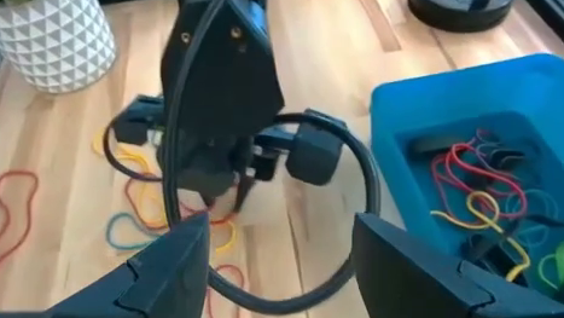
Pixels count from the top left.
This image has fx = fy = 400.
### Would shoving the blue bin located at [524, 97] rightward bring it closer to the middle of the picture?
No.

### Pushing it toward the image centre, which direction does the white pot located at [50, 33] go: left or right?
Right.

